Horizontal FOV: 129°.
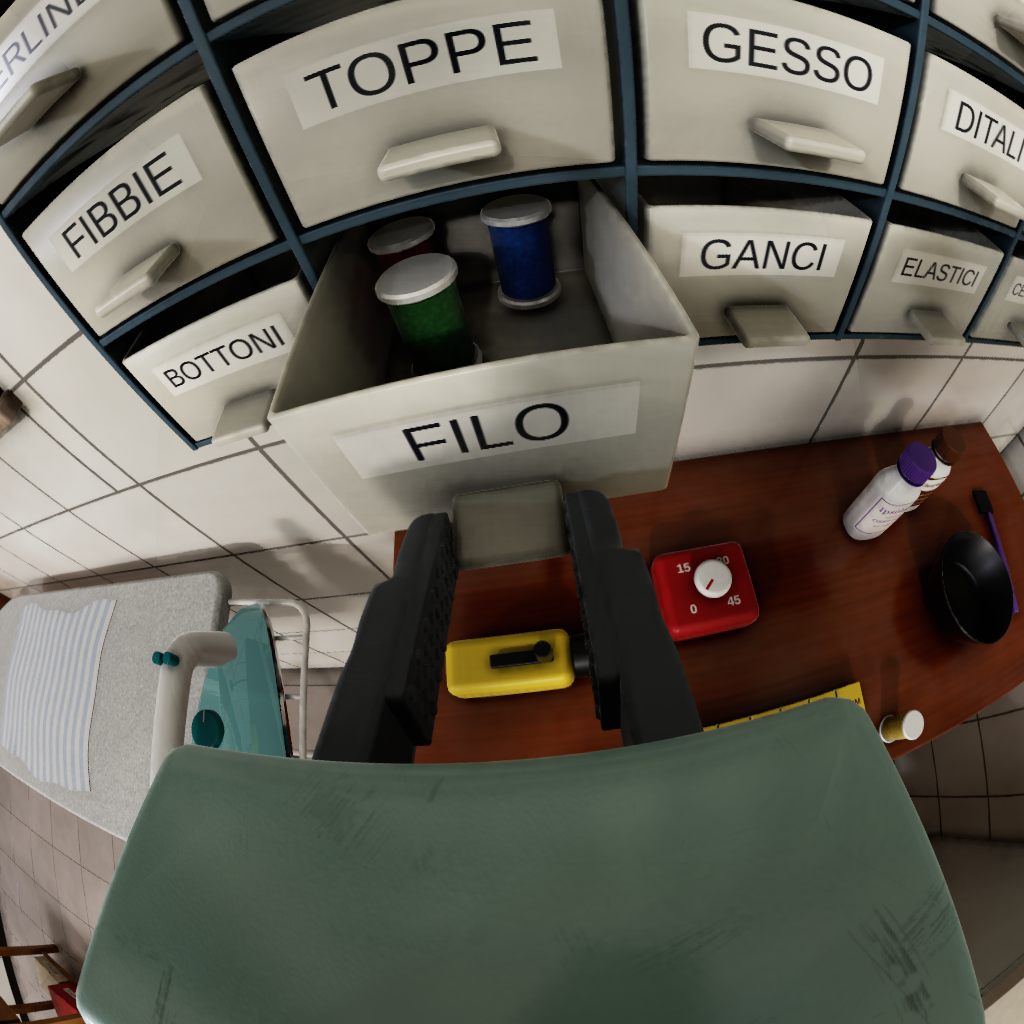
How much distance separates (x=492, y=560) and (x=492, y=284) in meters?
0.147

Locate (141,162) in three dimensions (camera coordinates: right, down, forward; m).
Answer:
(-0.109, -0.103, 0.072)

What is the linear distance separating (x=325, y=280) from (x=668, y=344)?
106 mm

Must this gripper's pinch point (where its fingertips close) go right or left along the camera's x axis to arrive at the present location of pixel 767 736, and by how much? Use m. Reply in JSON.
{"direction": "right", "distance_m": 0.025}

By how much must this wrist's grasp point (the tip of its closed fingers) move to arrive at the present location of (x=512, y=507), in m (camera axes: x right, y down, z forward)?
(0.000, 0.003, -0.016)

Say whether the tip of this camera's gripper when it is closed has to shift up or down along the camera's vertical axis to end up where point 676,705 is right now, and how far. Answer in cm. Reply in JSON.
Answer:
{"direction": "down", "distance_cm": 3.1}

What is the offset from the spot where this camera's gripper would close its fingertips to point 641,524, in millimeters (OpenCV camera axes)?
(132, 17, 315)

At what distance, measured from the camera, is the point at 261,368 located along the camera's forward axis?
0.155m

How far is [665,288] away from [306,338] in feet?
0.306

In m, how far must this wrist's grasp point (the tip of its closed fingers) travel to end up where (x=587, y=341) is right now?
0.077

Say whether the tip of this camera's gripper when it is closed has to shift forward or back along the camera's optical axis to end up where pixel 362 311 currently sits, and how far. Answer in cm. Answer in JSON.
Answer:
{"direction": "forward", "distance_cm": 1.9}

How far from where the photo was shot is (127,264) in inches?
3.92

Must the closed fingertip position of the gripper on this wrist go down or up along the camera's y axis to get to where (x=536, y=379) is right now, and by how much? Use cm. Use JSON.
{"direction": "up", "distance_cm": 2.3}

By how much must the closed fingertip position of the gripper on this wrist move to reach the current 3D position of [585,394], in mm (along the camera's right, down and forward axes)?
(16, -21, -41)

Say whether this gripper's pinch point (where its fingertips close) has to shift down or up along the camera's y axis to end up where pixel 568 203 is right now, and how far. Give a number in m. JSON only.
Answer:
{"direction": "up", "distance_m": 0.129}

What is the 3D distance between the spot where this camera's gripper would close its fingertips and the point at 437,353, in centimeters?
5.8

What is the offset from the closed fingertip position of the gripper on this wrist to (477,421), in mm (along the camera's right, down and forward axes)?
(-7, -16, -36)

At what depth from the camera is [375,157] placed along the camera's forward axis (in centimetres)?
9.5

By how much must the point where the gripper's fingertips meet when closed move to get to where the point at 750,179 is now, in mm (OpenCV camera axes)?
(130, -177, 41)

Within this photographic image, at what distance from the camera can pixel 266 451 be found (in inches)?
15.85
